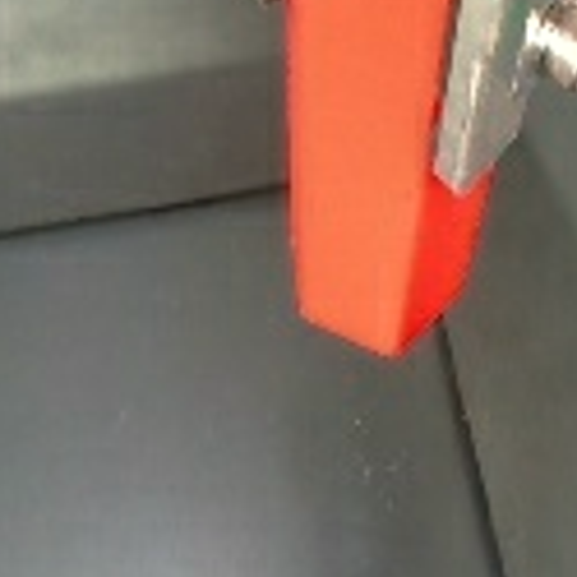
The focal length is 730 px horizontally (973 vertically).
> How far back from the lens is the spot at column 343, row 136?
13.7 cm
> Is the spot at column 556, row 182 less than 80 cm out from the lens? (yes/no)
Yes
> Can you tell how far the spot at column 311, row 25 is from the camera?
12.6 cm
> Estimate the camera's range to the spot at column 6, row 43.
38.1 cm
